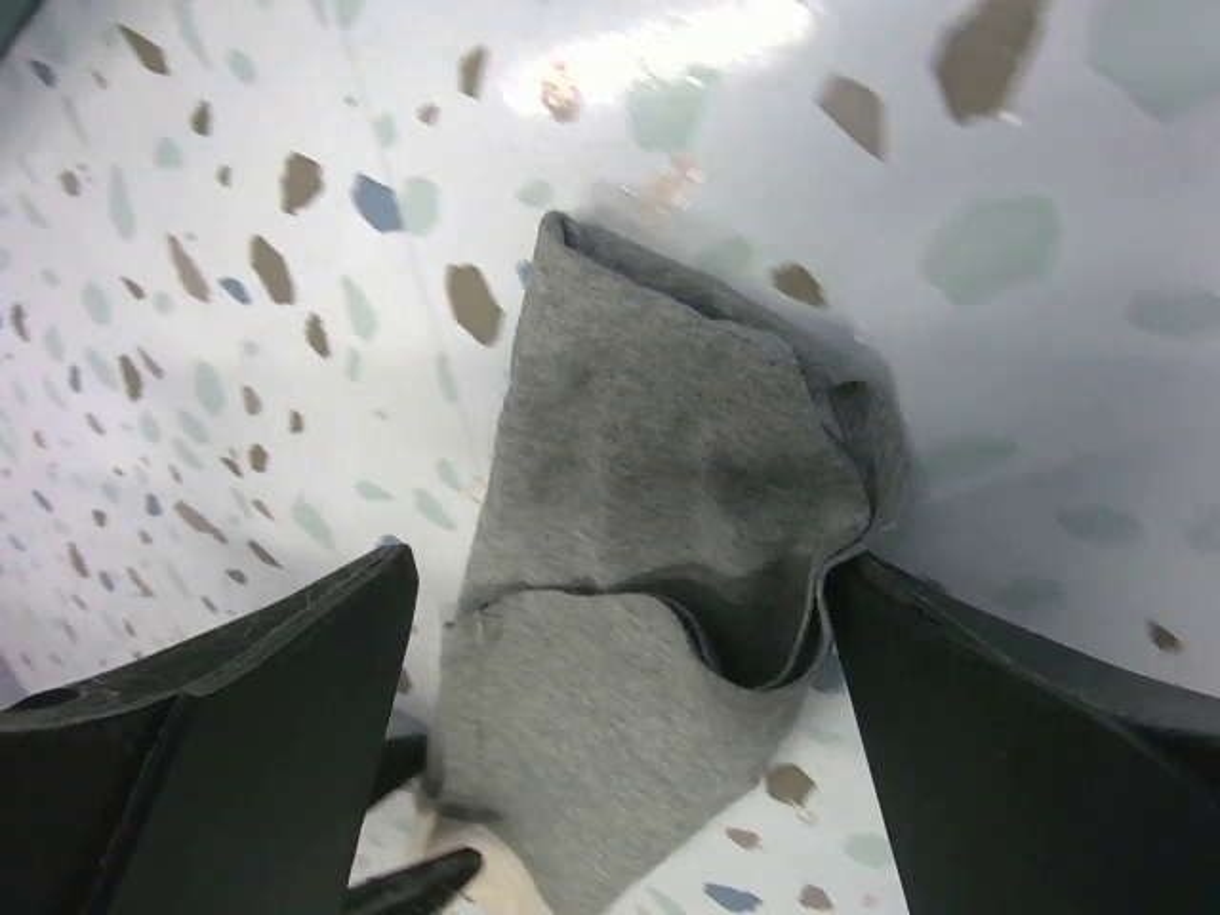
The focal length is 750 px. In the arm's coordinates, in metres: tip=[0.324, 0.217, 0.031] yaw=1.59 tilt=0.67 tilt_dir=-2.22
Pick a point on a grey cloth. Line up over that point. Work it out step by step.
Grey cloth: pixel (696, 456)
Spot straight below the gripper: (662, 518)
Offset right in the picture: about 0.008 m
Offset up in the picture: about 0.018 m
Picture right, in the arm's axes = (cos(yaw), sin(yaw)) = (cos(1.59), sin(1.59)) = (-0.019, 1.000)
Picture up, in the arm's axes = (-sin(yaw), cos(yaw)) = (-1.000, -0.019)
Move = offset right * picture right + offset up * picture up = 0.008 * (-0.019, 1.000) + 0.018 * (-1.000, -0.019) = (-0.018, 0.008) m
Target = tip + move = (0.324, 0.217) + (-0.018, 0.008) = (0.306, 0.225) m
Distance to move = sqrt((-0.018)^2 + 0.008^2) = 0.01970 m
Lined up before moving (within 0.02 m)? 0.01970 < 0.02, so yes
